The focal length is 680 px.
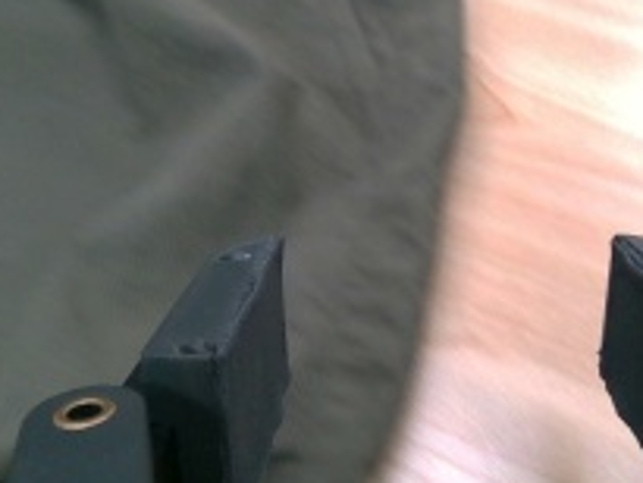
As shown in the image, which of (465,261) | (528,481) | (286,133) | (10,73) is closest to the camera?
(528,481)

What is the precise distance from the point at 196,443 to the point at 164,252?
3.72 inches

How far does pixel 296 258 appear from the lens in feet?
0.527

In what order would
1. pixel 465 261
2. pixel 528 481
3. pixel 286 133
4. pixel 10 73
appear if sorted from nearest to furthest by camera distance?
pixel 528 481 < pixel 465 261 < pixel 286 133 < pixel 10 73

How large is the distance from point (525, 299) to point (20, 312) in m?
0.114

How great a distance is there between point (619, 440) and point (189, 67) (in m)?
0.149

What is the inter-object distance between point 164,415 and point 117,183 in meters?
0.116

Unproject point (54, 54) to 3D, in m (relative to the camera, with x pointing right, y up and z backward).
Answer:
(-0.079, 0.056, -0.212)

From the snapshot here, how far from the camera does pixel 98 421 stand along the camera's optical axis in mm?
69

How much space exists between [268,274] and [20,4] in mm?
180

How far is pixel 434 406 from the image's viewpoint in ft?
0.446

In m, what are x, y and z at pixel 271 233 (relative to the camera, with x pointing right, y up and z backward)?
(-0.011, 0.002, -0.165)

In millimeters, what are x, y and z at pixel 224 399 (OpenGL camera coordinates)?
(-10, -17, -73)

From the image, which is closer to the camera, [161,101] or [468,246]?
[468,246]

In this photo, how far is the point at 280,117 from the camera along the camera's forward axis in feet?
0.607

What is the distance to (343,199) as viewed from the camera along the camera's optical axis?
0.552 ft

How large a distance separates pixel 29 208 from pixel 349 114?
8.5 cm

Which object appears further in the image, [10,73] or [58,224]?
[10,73]

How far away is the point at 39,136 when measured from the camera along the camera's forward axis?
19.3 centimetres

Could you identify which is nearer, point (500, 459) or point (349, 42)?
point (500, 459)

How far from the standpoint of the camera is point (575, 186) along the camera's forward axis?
160mm

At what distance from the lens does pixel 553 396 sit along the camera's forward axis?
0.133 m

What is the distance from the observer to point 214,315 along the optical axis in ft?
0.268
